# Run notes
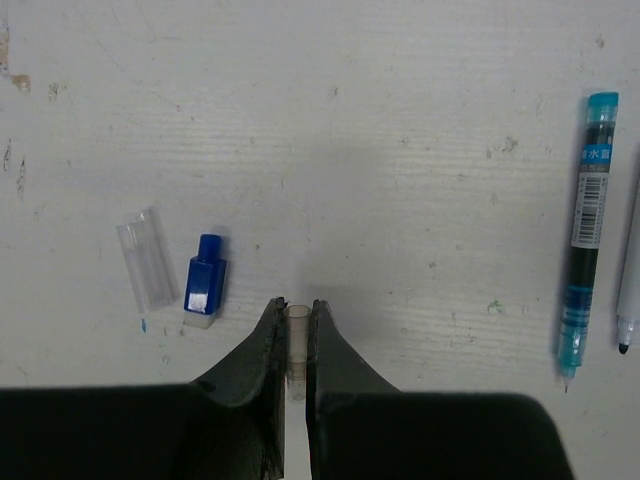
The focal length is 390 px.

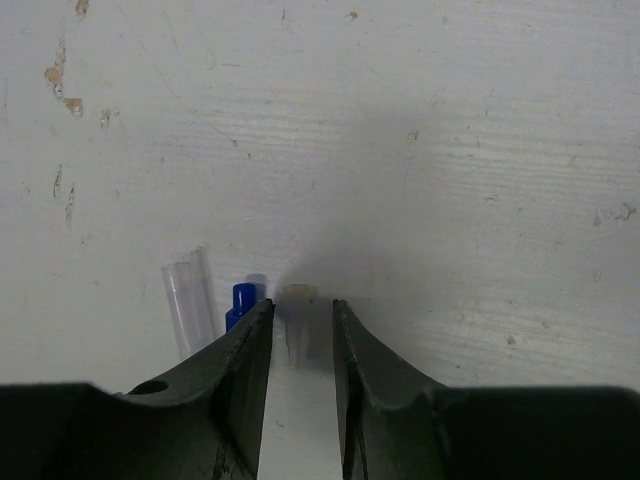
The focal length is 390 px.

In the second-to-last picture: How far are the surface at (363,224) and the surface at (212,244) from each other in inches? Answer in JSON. {"value_in": 2.5}
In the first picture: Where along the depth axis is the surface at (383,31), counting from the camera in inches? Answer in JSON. {"value_in": 6.0}
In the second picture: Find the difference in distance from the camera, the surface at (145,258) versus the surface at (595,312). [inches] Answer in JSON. {"value_in": 1.1}
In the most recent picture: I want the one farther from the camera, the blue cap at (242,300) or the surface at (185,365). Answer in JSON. {"value": "blue cap at (242,300)"}
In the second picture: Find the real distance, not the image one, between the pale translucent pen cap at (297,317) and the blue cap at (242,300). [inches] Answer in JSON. {"value_in": 0.9}
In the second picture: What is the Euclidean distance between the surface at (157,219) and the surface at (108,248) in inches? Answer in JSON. {"value_in": 1.1}
